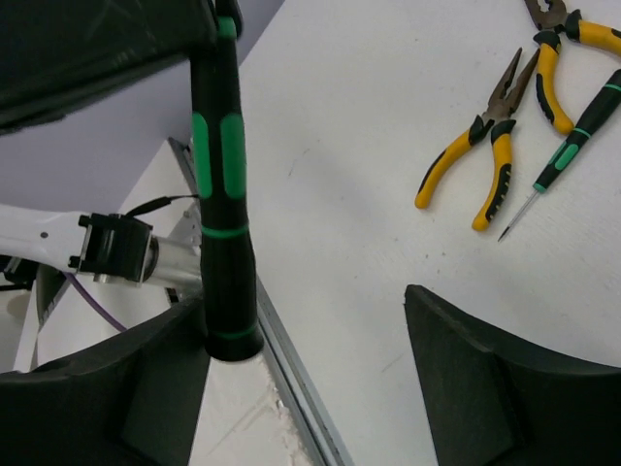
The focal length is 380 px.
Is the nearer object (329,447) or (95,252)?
(329,447)

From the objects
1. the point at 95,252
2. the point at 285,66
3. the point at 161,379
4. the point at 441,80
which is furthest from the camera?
the point at 285,66

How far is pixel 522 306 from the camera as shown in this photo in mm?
284

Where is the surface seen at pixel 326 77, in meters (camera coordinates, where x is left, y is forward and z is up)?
(-0.014, 0.486, 0.202)

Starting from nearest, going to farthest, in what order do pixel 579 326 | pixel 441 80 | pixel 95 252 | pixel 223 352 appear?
1. pixel 223 352
2. pixel 579 326
3. pixel 441 80
4. pixel 95 252

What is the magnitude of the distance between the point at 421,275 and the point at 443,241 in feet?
0.118

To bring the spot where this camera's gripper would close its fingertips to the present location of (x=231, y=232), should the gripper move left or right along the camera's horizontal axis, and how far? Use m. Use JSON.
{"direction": "left", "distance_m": 0.020}

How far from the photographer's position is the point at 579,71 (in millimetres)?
298

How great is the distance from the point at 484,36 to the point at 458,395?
370 millimetres

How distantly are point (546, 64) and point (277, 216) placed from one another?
1.028 ft

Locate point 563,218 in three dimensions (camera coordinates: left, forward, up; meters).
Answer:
(-0.184, 0.281, 0.012)

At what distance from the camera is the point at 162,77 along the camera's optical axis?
632mm

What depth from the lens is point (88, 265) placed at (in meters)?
0.411

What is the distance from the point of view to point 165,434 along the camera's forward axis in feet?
0.314

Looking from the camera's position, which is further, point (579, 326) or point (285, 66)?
point (285, 66)

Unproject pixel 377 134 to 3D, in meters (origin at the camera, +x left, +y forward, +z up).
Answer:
(-0.067, 0.410, 0.109)

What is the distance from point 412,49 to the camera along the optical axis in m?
0.408

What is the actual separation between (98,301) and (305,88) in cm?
57.7

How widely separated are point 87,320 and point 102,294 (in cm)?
6.6

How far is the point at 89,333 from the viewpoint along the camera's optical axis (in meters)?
0.735

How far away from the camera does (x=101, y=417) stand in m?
0.068

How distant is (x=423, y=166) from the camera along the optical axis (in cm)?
36.6

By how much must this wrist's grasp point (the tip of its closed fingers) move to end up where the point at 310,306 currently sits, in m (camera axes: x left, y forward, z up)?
(0.004, 0.265, -0.053)

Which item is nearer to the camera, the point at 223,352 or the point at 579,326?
the point at 223,352

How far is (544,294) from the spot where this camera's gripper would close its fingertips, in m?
0.214

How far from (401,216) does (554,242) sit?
0.131 m

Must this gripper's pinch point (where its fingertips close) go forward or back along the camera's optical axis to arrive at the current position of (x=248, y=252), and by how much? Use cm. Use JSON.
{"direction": "back", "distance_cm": 4.0}
